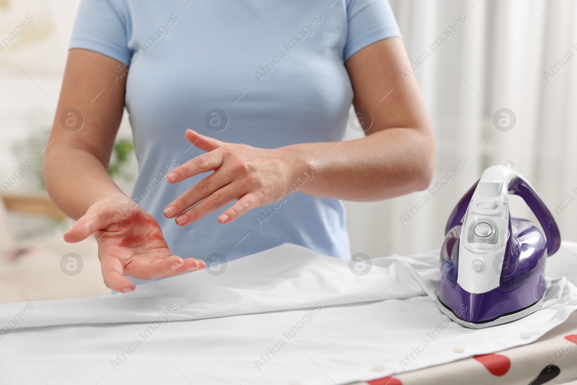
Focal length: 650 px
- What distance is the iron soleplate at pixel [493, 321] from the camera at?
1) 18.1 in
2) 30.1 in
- 2
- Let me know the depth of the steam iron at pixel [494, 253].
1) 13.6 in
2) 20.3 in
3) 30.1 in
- 3
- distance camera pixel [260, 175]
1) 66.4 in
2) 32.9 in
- 2
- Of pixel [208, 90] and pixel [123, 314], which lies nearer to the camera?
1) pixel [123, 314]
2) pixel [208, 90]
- 1
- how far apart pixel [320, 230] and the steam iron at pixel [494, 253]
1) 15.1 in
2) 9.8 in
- 1
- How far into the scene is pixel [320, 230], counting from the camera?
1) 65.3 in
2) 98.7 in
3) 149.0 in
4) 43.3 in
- 4
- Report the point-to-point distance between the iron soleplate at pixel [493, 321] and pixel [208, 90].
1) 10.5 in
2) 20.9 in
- 2
